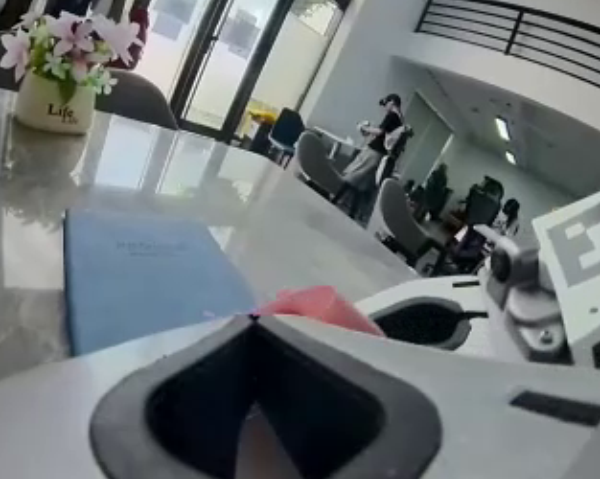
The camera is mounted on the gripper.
**Along the viewing direction, how far away is the notebook seen at column 140, row 271?
A) 77.3 cm B) 146.7 cm C) 21.5 cm D) 40.7 cm**
C

**Judging by depth only, is point column 232, row 234 nearer to the viewer than point column 265, row 102?
A) Yes B) No**
A

**In terms of distance from the camera, does point column 234, row 158 exceed point column 303, row 433?
A) Yes B) No**
A

**camera to point column 441, row 23 distance pls
A) 520.8 cm B) 344.8 cm C) 786.7 cm D) 228.3 cm**
B

